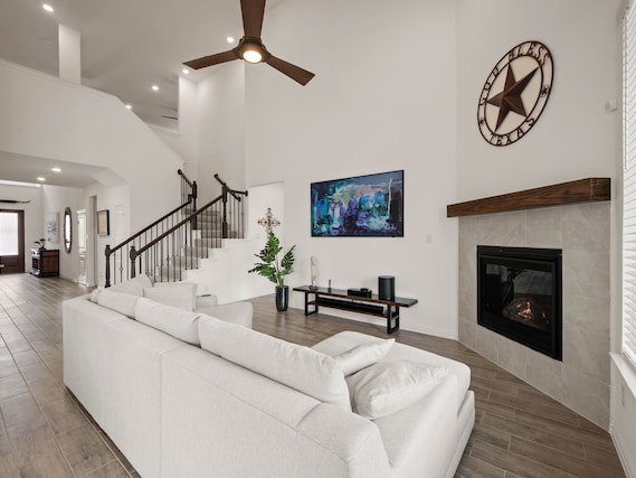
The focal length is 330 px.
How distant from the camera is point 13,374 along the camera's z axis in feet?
9.91

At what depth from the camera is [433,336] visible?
4107mm

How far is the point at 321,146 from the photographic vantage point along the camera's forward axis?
17.2 feet

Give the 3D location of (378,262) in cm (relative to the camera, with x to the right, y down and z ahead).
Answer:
(87, 34, 469)

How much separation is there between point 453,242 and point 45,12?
8.15 metres

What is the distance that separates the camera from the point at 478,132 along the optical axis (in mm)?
3502

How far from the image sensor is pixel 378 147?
181 inches

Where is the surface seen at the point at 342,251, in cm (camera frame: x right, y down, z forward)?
(39, 19, 510)

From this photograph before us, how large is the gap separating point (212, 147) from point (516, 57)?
21.6 feet

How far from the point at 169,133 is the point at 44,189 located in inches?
270

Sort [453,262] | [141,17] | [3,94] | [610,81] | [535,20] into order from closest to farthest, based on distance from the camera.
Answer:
[610,81] → [535,20] → [453,262] → [3,94] → [141,17]

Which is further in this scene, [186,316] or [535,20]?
[535,20]

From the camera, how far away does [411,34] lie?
4.27 metres

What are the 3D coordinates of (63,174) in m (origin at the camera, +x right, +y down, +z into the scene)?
(-4.94, -1.26, 6.39)

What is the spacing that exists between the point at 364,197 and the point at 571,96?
2.66 metres

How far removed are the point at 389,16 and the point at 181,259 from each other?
5.24 m

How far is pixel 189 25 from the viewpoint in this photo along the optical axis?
6.47 meters

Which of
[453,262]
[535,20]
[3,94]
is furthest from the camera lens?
[3,94]

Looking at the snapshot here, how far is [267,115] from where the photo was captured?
604cm

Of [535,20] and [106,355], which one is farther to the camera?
[535,20]

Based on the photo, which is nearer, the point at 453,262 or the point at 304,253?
the point at 453,262

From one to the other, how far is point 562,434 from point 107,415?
291 centimetres

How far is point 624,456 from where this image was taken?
1.86m
